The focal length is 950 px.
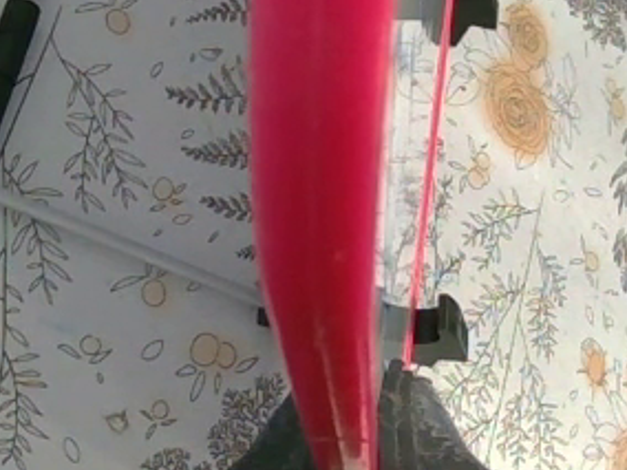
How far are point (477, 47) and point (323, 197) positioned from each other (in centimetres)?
36.2

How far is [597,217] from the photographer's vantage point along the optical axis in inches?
17.26

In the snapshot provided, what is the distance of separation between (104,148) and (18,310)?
0.06 meters

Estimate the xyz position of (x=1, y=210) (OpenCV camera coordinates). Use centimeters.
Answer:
(-8.7, -0.6, 27.4)

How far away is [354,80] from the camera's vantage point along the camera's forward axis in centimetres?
6.4

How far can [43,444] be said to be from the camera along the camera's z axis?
0.26 meters

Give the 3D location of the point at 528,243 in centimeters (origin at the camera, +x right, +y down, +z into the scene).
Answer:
(9.3, 0.4, 40.4)

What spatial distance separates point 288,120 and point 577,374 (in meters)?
0.36

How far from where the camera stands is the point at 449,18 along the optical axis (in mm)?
402

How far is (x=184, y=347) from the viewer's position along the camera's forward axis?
0.30m

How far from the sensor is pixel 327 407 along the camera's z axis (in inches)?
3.51

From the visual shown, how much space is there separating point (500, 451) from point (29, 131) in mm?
209

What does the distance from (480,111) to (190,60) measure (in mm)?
139

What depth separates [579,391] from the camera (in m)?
0.40

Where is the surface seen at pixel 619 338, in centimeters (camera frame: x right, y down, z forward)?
(14.1, 4.8, 42.6)

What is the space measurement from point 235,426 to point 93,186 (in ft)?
0.28

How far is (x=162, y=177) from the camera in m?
0.31

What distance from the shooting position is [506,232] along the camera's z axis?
39.8 centimetres
